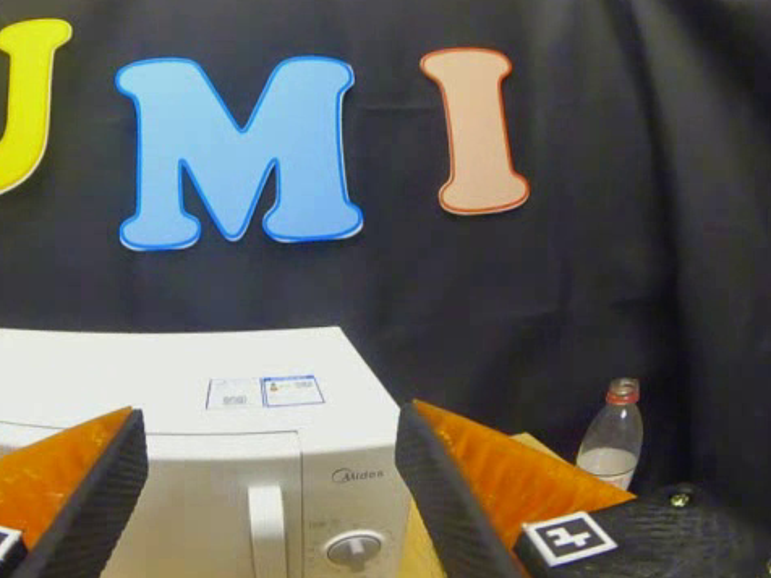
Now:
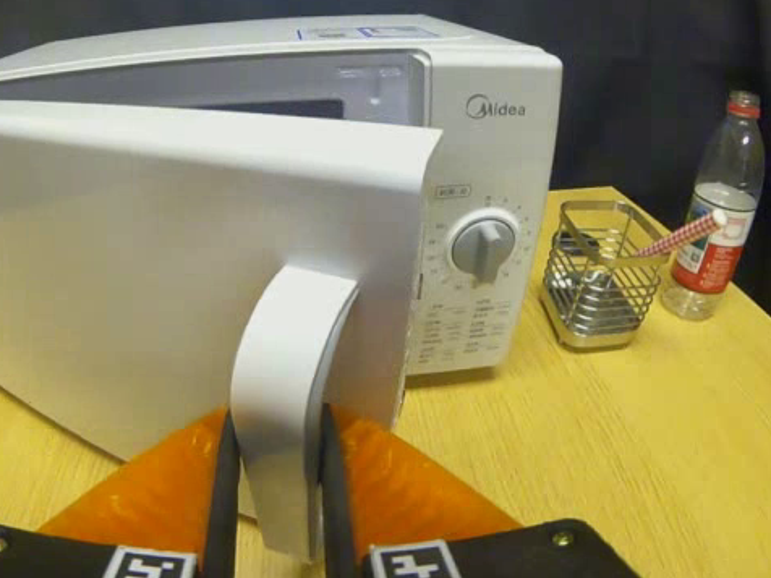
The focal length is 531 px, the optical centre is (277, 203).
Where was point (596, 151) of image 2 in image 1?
[514, 401]
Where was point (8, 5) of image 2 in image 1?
out of view
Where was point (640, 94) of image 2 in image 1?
[561, 343]
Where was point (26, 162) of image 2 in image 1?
out of view
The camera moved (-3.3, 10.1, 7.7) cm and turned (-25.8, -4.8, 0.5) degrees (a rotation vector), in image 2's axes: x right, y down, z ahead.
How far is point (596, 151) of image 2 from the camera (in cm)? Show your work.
Same point in image 1: (514, 401)
Lens distortion: too large to triangulate
Depth by eye ≈ 67.8 cm
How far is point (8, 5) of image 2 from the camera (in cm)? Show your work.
Same point in image 1: out of view, so can't triangulate
Depth by eye ≈ 61.9 cm
